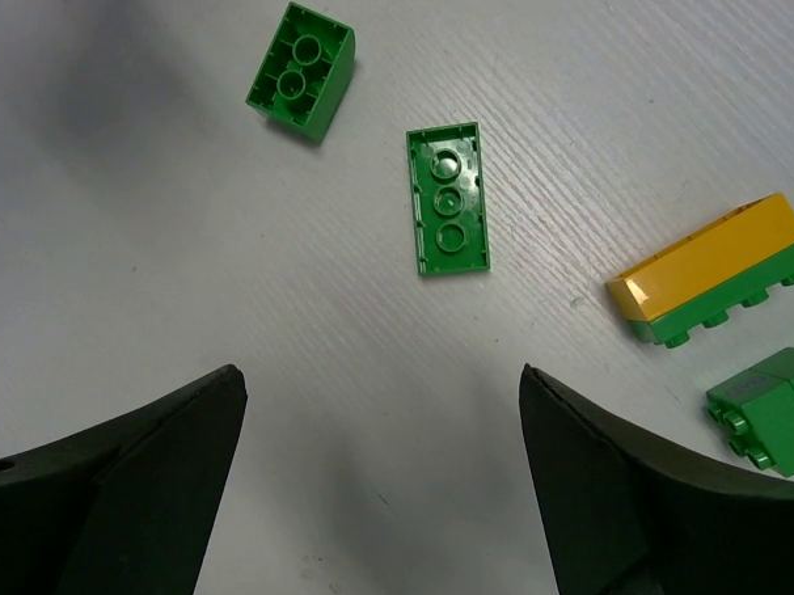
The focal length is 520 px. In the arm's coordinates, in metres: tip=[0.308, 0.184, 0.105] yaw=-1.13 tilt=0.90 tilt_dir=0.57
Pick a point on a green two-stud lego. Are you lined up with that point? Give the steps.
Green two-stud lego: at (767, 406)
Spot straight below the gripper: (419, 359)
Gap right in the picture ≈ 0.134 m
Gap up in the picture ≈ -0.013 m
Picture right, in the arm's axes = (cos(yaw), sin(yaw)) = (cos(-1.13), sin(-1.13)) = (0.427, -0.904)
Picture up, in the arm's axes = (-sin(yaw), cos(yaw)) = (0.904, 0.427)
Move = gap right × picture right + gap up × picture up = 0.134 × (0.427, -0.904) + (-0.013) × (0.904, 0.427) = (0.045, -0.127) m
Goal = tip + move = (0.308, 0.184) + (0.045, -0.127) = (0.353, 0.057) m
Distance to move = √(0.045² + (-0.127)²) = 0.135 m
Lined up (within 0.02 m)? 0.135 ≥ 0.02, so no
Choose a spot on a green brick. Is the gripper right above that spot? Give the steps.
Green brick: at (785, 269)
Spot straight below the gripper: (419, 359)
Gap right in the picture ≈ 0.139 m
Gap up in the picture ≈ 0.039 m
Picture right, in the arm's axes = (cos(yaw), sin(yaw)) = (cos(-1.13), sin(-1.13)) = (0.427, -0.904)
Picture up, in the arm's axes = (-sin(yaw), cos(yaw)) = (0.904, 0.427)
Move = gap right × picture right + gap up × picture up = 0.139 × (0.427, -0.904) + 0.039 × (0.904, 0.427) = (0.095, -0.109) m
Goal = tip + move = (0.308, 0.184) + (0.095, -0.109) = (0.403, 0.075) m
Distance to move = √(0.095² + (-0.109)²) = 0.145 m
Lined up (within 0.02 m)? 0.145 ≥ 0.02, so no
